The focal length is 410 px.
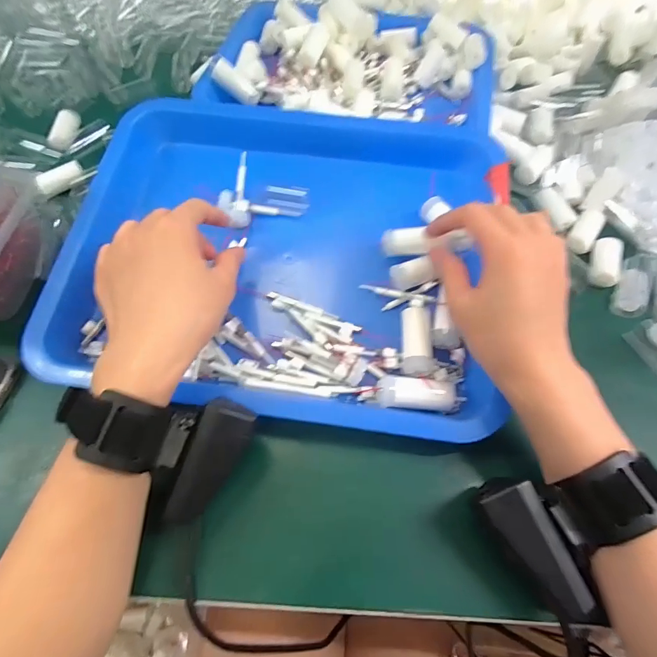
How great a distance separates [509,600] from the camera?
0.234 m

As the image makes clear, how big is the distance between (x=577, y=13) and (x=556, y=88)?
116mm

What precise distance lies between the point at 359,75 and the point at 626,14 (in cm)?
39.1

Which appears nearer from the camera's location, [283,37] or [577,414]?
[577,414]

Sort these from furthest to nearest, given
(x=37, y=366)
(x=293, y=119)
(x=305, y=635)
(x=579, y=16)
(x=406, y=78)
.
(x=579, y=16), (x=406, y=78), (x=293, y=119), (x=305, y=635), (x=37, y=366)

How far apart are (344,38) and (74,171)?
30.1 cm

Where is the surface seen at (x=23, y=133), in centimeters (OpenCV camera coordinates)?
(-30.4, -19.4, 41.0)

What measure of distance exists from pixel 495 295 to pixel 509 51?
0.411m

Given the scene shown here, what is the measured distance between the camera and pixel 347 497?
0.879 ft

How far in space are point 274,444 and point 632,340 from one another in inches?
11.01

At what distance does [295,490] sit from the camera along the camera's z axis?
0.268m

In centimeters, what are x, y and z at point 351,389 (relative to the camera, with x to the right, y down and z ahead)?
(1.6, 4.3, 29.2)

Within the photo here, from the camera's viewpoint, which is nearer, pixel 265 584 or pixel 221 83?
pixel 265 584

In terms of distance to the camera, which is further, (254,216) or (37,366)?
(254,216)

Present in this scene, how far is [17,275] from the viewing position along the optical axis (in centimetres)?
33.5

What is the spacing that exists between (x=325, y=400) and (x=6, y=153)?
0.432m

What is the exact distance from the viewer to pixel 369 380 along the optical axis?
11.56 inches

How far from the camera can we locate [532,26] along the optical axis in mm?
494

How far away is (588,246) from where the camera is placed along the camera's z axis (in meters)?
0.356

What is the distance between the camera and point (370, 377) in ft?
0.968

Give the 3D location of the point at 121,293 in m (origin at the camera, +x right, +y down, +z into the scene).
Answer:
(-0.120, -0.020, 0.238)

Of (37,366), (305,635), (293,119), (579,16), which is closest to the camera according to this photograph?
(37,366)

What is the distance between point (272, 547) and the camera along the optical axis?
10.04 inches
